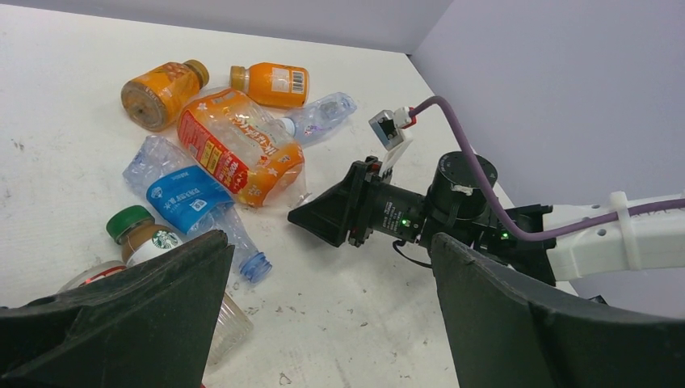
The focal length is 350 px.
The gripper should line up with the bottle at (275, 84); which way should it move sideways? left
Is the end effector's horizontal position to the left of the white cap at (288, 124)? Reply YES or NO. NO
